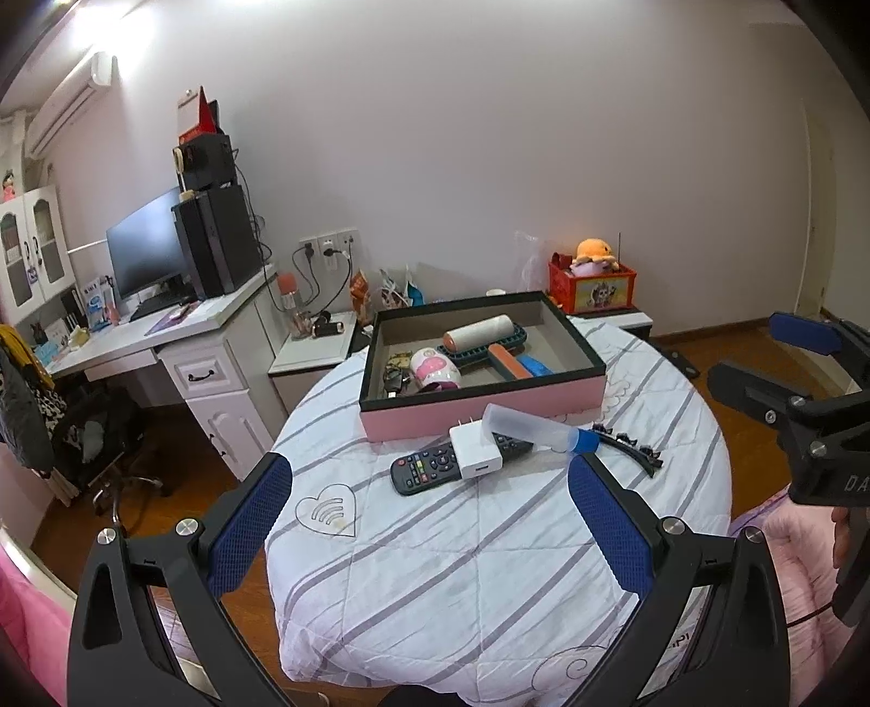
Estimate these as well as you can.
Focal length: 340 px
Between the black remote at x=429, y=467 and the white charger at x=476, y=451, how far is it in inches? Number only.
2.1

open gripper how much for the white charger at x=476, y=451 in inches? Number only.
1.6

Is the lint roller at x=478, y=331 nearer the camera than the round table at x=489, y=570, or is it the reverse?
round table

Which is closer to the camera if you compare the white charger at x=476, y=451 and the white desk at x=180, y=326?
white charger

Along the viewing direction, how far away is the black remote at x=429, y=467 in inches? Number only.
12.5

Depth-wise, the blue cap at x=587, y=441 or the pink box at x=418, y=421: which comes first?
blue cap

